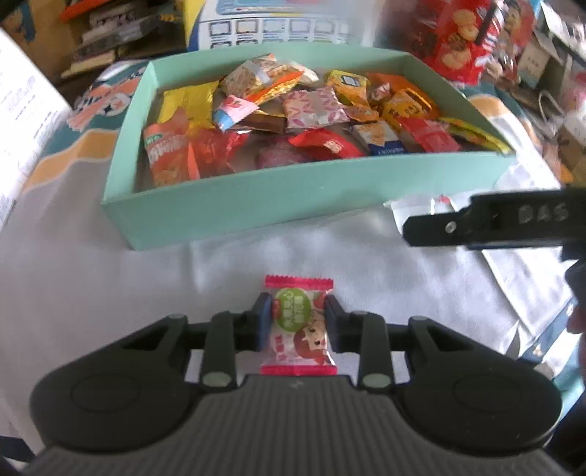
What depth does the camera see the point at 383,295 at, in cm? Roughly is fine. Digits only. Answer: 18
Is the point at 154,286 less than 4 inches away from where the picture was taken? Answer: No.
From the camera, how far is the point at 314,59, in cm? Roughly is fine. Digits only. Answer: 32
